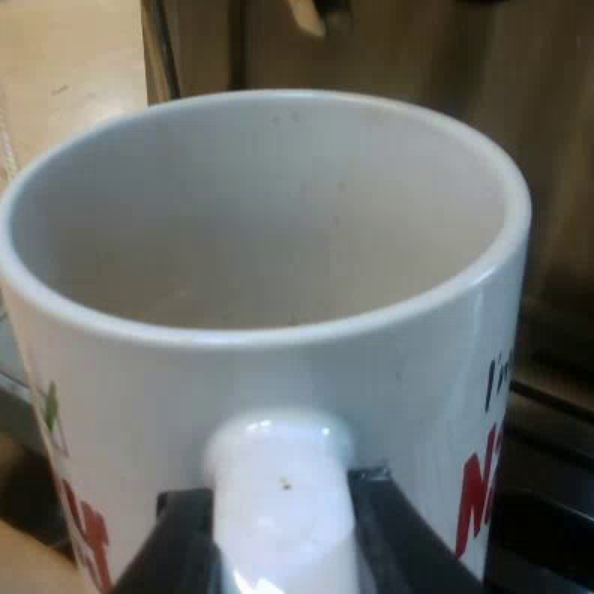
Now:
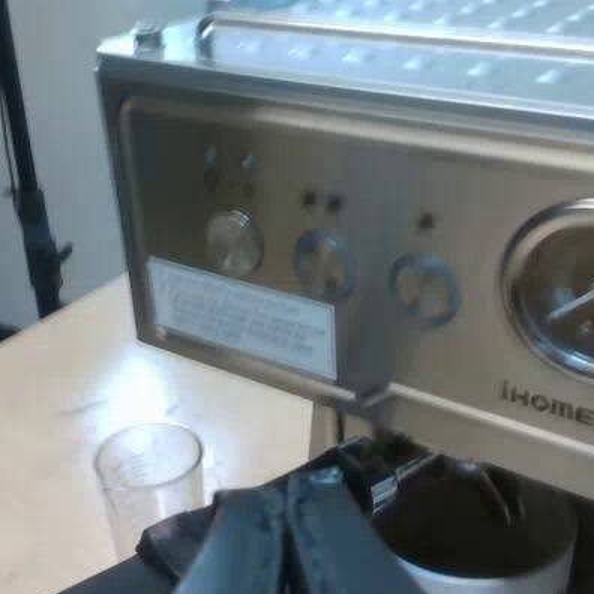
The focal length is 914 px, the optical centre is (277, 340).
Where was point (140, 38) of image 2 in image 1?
out of view
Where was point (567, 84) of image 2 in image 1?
out of view
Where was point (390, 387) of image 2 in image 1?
out of view
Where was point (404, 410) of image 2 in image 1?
out of view
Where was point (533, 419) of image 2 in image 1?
out of view
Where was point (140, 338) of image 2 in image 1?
out of view
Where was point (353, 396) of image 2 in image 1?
out of view
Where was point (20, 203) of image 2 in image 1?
out of view
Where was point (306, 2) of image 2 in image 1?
out of view
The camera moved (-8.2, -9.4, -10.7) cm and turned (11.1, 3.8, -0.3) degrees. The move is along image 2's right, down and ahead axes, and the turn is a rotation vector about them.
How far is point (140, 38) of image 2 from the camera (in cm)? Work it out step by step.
In image 1: out of view, so can't triangulate
Depth ≈ 27.1 cm
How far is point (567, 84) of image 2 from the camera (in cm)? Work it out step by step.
In image 1: out of view, so can't triangulate
Depth ≈ 21.4 cm
